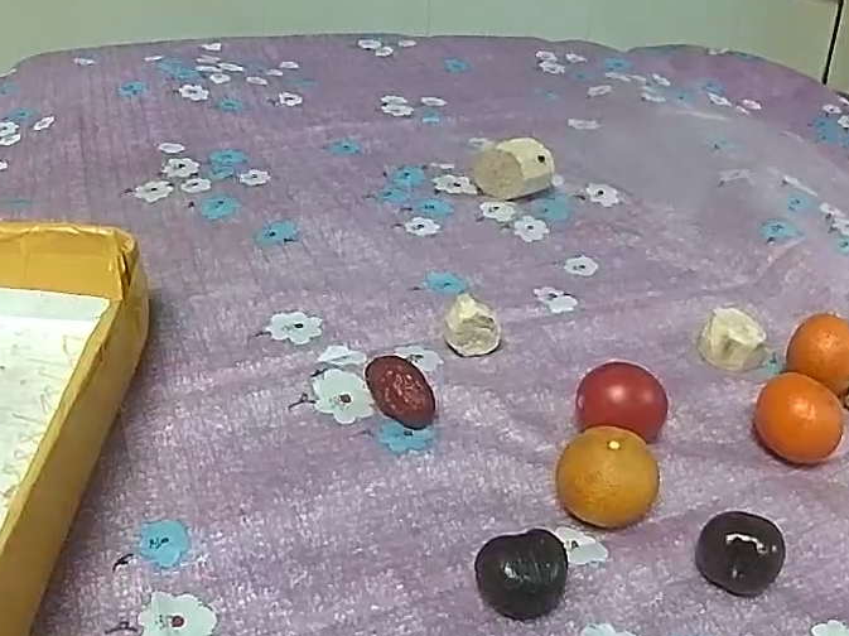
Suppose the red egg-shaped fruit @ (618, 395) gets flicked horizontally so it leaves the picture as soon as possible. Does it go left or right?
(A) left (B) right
B
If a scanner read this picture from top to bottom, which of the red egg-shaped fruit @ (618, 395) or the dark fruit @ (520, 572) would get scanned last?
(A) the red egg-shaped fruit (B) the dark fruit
B
